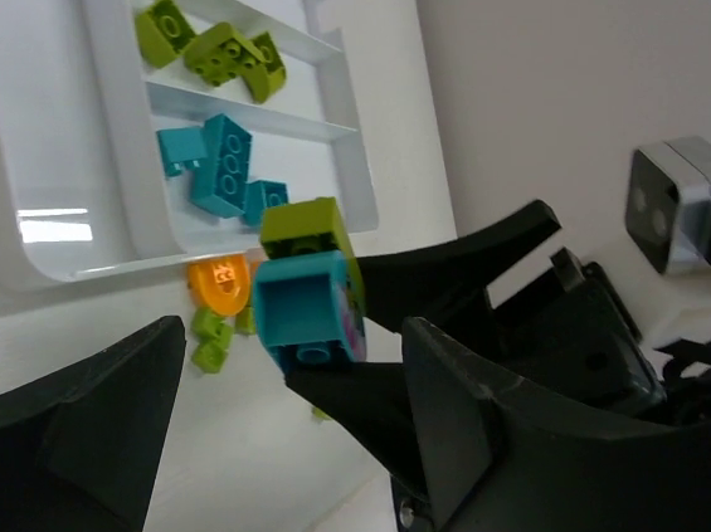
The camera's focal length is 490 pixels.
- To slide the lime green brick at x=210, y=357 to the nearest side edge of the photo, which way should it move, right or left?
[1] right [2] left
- 2
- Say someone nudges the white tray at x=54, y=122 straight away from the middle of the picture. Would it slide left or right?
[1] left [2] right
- 1
